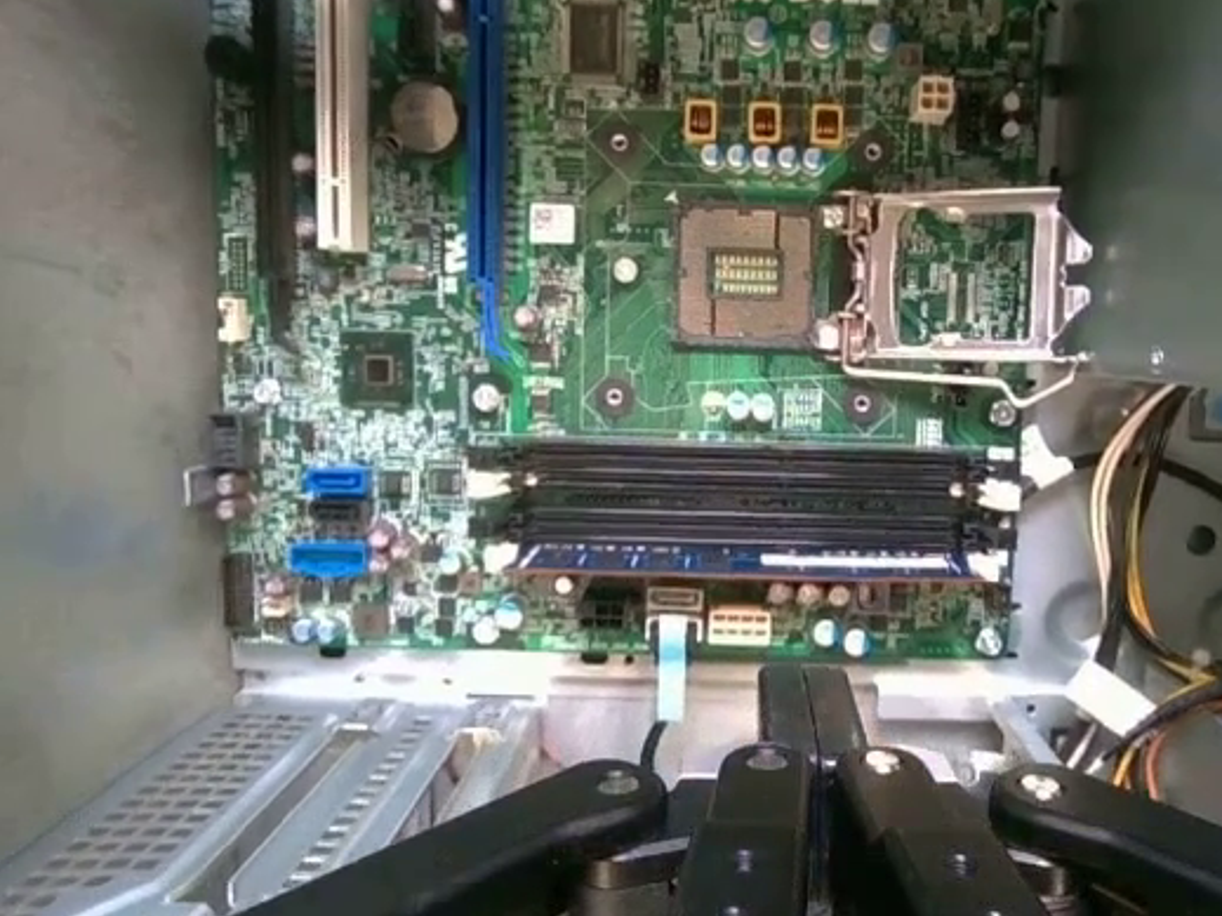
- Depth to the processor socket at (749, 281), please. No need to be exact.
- Roughly 28 cm from the viewpoint.
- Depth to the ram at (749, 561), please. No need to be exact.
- Roughly 27 cm from the viewpoint.
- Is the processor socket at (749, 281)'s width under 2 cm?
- No.
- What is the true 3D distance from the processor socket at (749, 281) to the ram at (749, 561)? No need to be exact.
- ~8 cm
